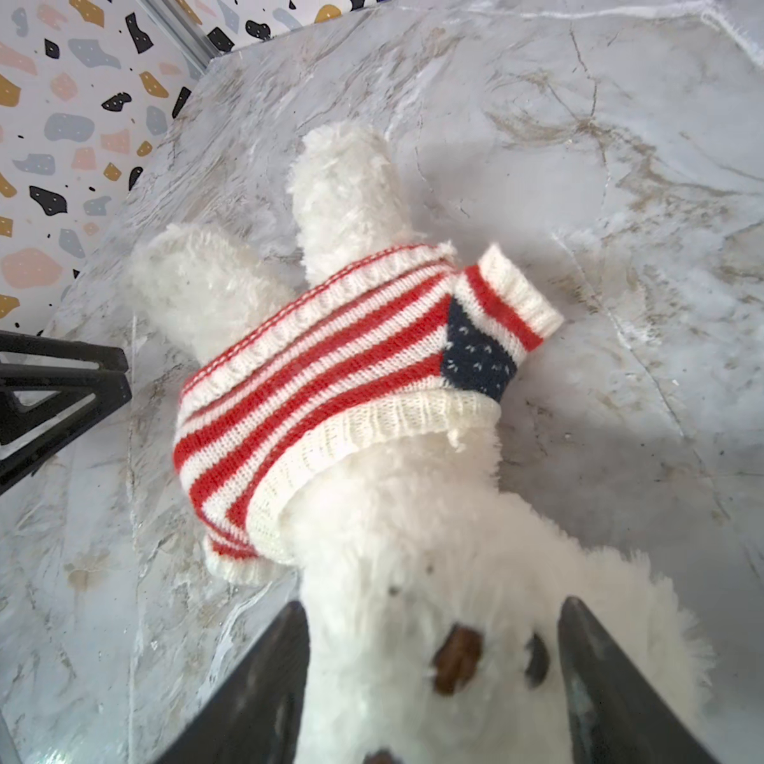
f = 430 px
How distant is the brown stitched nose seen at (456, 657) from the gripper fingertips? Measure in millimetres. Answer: 20
